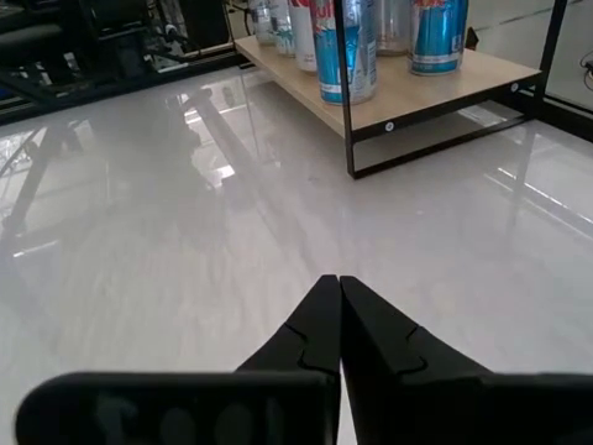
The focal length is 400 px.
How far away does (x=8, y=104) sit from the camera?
0.603m

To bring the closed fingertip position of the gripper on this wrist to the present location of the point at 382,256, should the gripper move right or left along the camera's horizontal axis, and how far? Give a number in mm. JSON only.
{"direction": "right", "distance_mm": 43}

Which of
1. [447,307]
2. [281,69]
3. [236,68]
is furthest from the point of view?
[236,68]

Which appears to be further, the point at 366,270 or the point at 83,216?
the point at 83,216

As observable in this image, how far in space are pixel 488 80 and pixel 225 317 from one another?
31.0 cm

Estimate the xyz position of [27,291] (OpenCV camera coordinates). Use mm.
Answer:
(-186, 48, 277)

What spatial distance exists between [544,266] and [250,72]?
20.39 inches

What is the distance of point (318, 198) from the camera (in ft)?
1.036

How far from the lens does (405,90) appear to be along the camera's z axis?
1.190 feet

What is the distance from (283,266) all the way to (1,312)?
0.620ft

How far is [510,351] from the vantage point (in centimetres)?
19.0

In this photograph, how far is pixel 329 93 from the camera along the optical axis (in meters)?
0.351

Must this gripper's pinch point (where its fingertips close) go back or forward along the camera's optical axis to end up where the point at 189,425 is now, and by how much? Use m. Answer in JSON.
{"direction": "back", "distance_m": 0.074}

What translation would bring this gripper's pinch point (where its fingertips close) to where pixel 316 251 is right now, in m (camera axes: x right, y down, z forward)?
(0.002, 0.000, 0.159)

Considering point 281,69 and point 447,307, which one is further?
point 281,69

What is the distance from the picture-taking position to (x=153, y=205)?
34.1 centimetres

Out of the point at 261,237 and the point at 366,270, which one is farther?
the point at 261,237

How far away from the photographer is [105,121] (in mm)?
527

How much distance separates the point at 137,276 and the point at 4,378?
0.090 m

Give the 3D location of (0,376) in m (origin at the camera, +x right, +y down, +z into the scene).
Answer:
(-0.165, 0.086, 0.222)

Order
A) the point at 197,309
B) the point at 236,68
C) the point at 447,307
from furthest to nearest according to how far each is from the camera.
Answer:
1. the point at 236,68
2. the point at 197,309
3. the point at 447,307

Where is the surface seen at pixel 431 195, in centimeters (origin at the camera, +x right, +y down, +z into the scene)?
(10.2, -2.0, 29.8)

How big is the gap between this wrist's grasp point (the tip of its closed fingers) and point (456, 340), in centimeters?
12.1

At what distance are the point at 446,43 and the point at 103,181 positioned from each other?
1.159 ft

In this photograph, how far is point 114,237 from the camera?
31.2 cm

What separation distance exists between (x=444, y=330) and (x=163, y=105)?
18.87 inches

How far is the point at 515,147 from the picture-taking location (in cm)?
33.5
